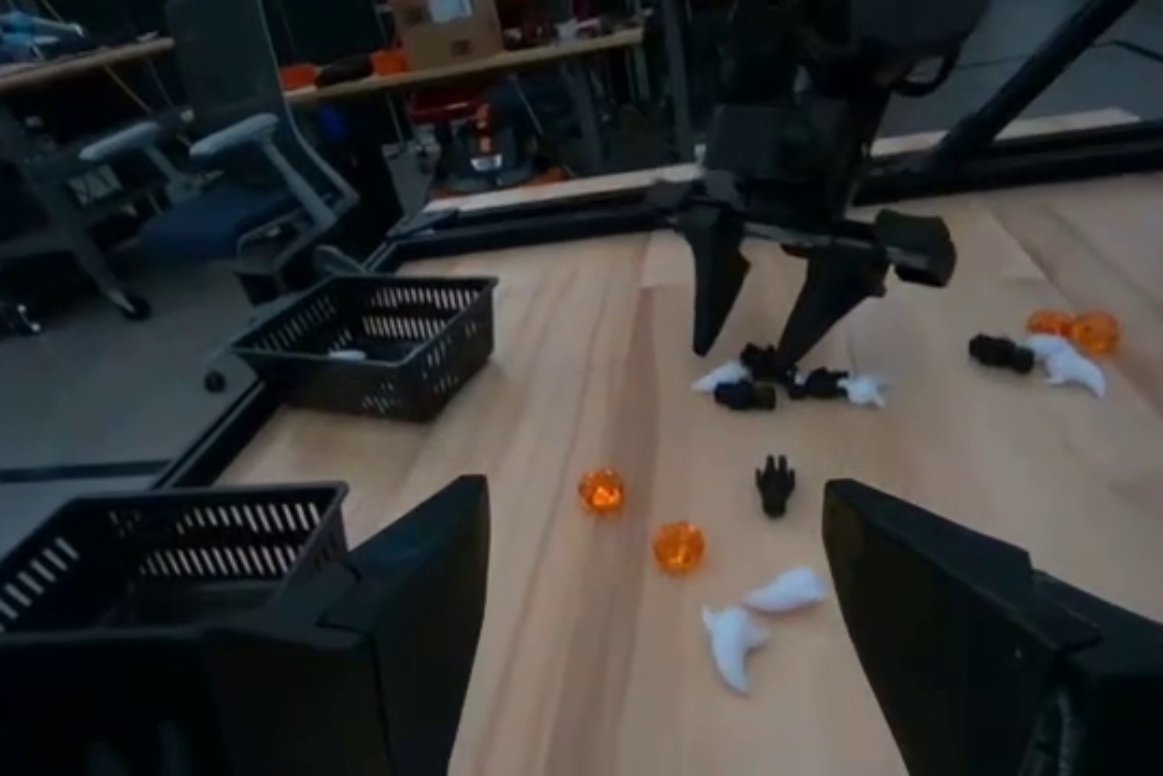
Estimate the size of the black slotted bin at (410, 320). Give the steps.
Actual size ≈ 16.9 cm
Edges: (233, 342), (489, 351)
Size in pixels = √((489 - 233)² + (351 - 342)²) = 256 px
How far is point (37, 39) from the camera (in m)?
3.266
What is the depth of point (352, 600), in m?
0.065
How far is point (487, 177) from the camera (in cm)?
232.0
